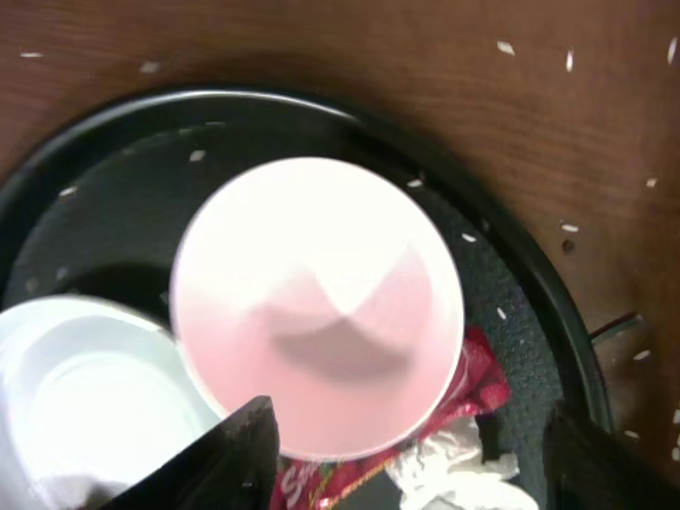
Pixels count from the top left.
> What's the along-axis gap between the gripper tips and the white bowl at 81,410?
Approx. 13.0 centimeters.
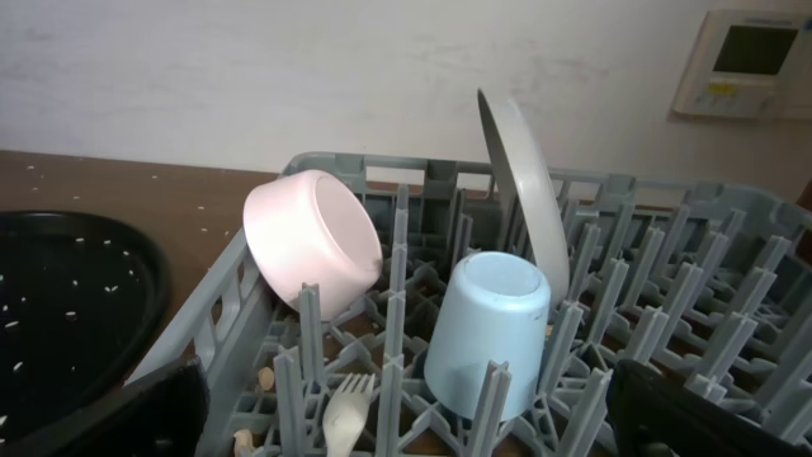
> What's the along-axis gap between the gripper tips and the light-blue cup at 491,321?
Approx. 11.0 centimeters.
